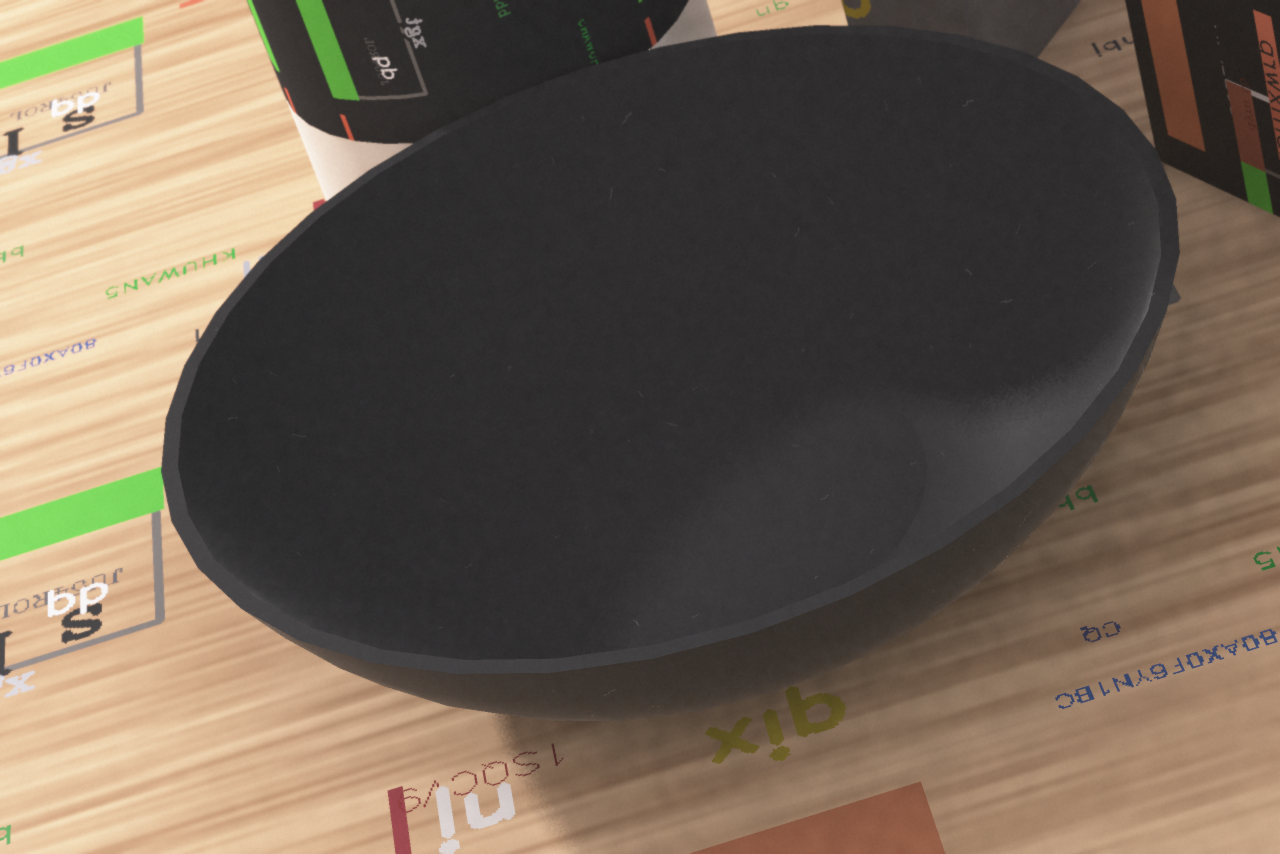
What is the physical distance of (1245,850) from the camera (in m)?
0.457

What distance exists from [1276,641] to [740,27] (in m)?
0.245

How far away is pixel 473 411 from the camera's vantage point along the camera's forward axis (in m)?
0.579

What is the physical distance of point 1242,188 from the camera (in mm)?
582

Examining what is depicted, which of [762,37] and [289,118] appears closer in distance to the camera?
[762,37]

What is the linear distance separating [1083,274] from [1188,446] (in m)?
0.035

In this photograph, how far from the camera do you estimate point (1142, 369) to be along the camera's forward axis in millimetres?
488

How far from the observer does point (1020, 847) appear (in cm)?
47.0

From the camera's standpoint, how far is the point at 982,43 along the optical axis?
563 millimetres

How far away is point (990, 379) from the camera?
1.801 ft

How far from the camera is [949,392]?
1.820 feet

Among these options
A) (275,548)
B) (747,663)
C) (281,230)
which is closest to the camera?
(747,663)

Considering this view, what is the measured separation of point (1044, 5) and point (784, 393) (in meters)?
0.123

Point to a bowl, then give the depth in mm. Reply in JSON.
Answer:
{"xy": [677, 370], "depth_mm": 583}

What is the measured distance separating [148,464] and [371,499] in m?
0.075

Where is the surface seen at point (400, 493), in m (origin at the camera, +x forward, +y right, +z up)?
(0.563, -0.043, -0.012)

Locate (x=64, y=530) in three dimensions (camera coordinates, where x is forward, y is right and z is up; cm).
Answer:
(60.5, -11.2, -2.0)

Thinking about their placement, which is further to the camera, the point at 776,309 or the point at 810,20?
the point at 810,20
